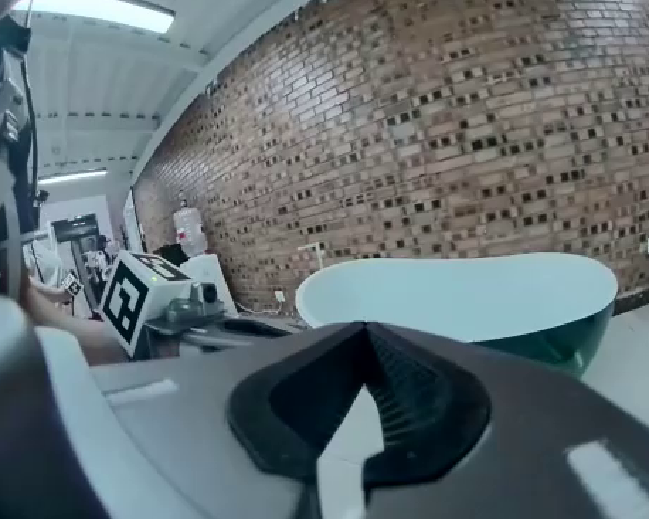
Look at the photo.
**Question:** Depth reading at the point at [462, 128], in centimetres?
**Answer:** 73.4cm

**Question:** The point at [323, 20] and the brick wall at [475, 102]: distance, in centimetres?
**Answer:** 107.3cm

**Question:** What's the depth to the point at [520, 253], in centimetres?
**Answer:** 78.7cm

